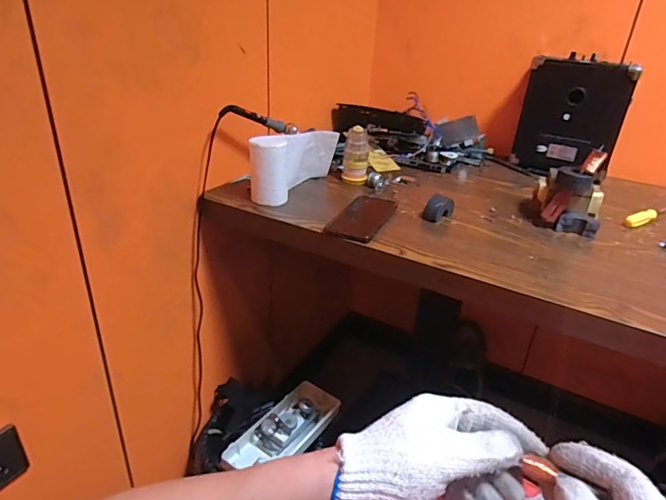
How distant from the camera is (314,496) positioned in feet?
1.042

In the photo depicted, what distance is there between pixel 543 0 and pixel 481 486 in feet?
3.247

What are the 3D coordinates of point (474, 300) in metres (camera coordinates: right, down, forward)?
(0.411, 0.146, 1.292)

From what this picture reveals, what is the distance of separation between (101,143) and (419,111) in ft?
2.545

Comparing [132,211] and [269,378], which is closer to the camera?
[132,211]

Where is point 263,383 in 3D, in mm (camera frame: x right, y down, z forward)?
(-167, 322, 1094)

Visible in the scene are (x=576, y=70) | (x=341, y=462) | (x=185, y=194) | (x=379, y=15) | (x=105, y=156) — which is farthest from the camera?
(x=379, y=15)

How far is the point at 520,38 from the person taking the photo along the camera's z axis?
39.02 inches

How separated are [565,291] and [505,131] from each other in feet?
2.050

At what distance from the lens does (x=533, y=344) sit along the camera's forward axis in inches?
49.58

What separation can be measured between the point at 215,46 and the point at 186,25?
2.46 inches

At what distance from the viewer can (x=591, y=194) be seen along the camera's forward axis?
720 mm

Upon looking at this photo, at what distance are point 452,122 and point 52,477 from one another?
1045mm

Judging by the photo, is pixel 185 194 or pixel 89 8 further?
pixel 185 194

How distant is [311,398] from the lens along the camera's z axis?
96.6 cm

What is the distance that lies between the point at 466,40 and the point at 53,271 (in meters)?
0.956

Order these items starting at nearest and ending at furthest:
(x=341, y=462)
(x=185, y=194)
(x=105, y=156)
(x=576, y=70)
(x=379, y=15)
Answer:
(x=341, y=462), (x=105, y=156), (x=185, y=194), (x=576, y=70), (x=379, y=15)

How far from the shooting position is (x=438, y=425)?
0.332 meters

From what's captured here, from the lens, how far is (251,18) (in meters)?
0.742

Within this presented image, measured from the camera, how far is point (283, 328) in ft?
3.652

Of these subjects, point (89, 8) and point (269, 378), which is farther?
point (269, 378)

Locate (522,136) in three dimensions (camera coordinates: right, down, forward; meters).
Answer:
(0.424, -0.253, 0.991)

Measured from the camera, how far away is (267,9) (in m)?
0.764
